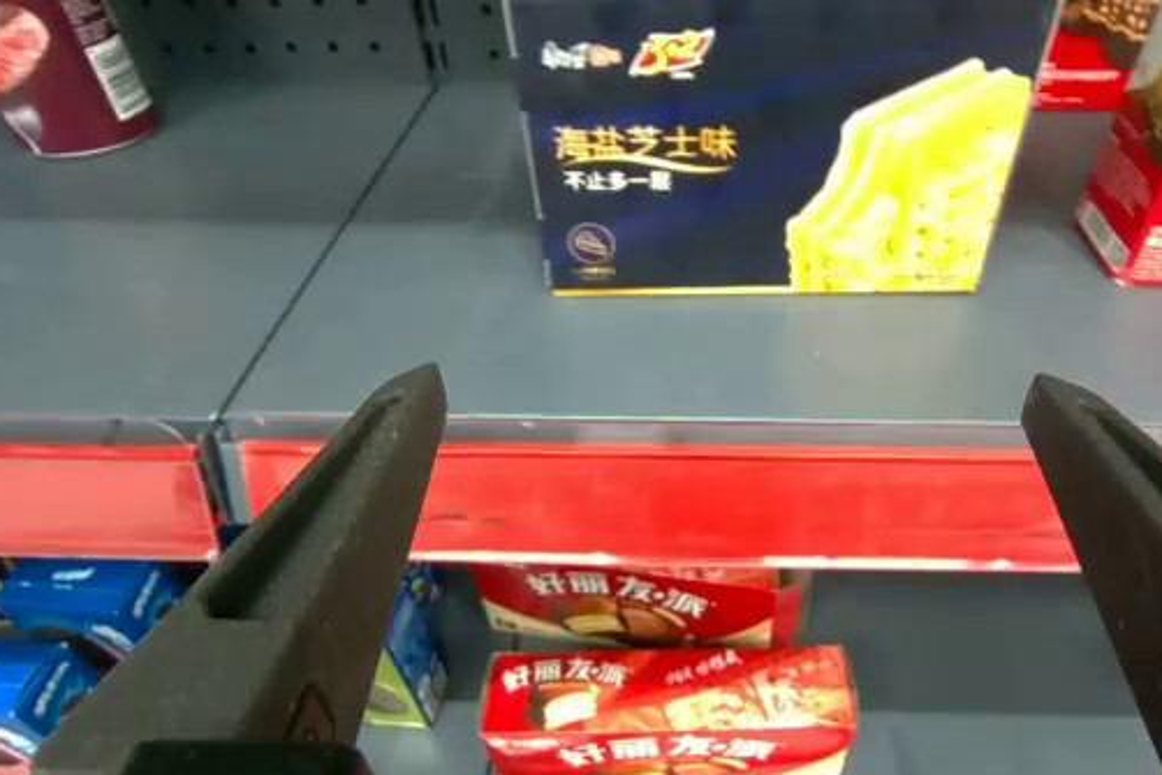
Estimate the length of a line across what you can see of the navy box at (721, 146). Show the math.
Real span ≈ 16.3 cm
Edges: (526, 146), (1019, 146)
Apparent span = 1019 - 526 = 493 px
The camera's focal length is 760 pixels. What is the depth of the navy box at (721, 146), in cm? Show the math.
Depth = focal length * real span / apparent span = 760 * 16.3 / 493 = 25.1 cm
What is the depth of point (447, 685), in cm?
57.7
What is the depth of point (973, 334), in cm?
27.1
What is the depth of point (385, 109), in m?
0.416
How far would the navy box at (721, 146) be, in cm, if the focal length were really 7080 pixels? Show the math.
Depth = focal length * real span / apparent span = 7080 * 16.3 / 493 = 234.1 cm
